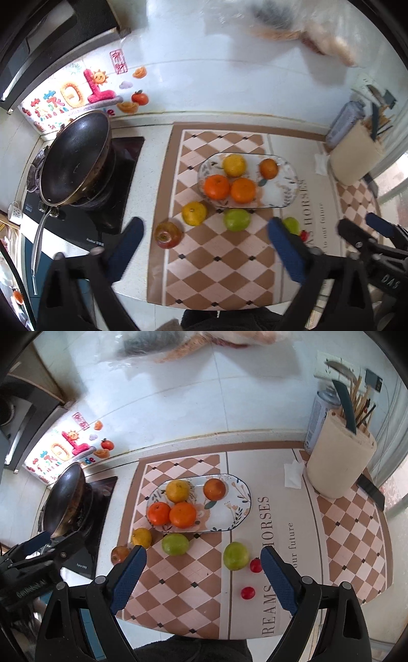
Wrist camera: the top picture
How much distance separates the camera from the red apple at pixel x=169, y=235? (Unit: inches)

12 in or so.

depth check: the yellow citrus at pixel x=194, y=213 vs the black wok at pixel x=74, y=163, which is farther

The black wok, I'd say.

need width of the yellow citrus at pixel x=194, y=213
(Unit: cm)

I'd say 6 cm.

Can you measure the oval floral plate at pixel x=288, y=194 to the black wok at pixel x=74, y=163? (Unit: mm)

Roughly 667 mm in a straight line.

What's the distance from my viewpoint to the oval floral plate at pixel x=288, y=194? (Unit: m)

Somewhere near 0.38 m.

